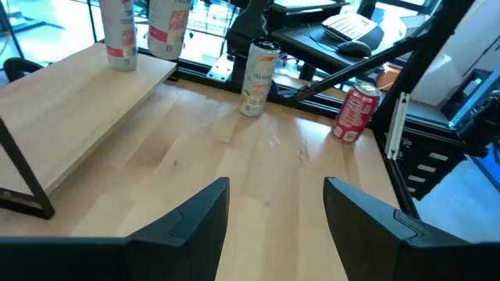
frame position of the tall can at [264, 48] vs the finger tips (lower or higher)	higher
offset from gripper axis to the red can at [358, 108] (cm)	right 20, down 5
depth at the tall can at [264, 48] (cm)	47
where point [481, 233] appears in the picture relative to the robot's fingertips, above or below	below
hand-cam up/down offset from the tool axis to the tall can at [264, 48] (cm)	up 6
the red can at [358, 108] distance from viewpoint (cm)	50
